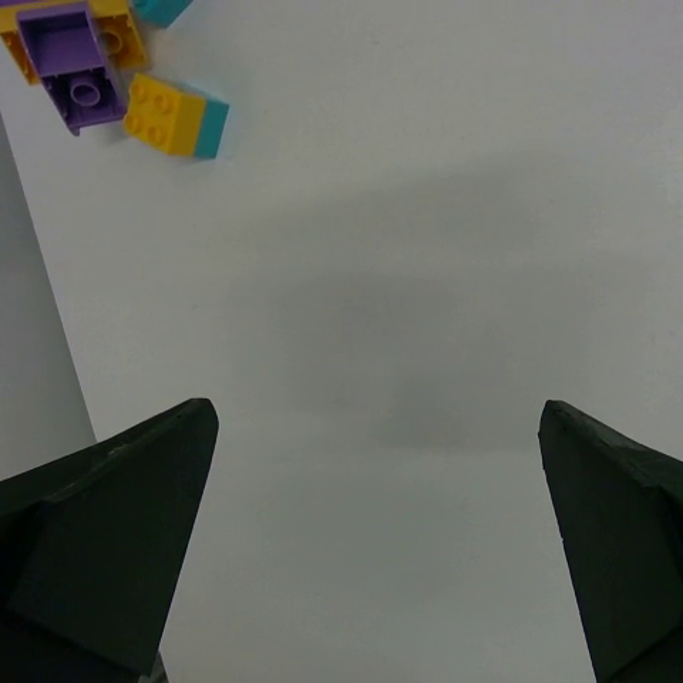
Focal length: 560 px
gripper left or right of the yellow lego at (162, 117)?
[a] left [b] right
[b]
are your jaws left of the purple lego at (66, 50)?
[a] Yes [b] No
[b]
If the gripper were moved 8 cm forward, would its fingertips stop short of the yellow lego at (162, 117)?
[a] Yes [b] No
[a]
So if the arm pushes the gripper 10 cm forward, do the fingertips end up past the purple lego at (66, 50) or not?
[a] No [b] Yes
[a]
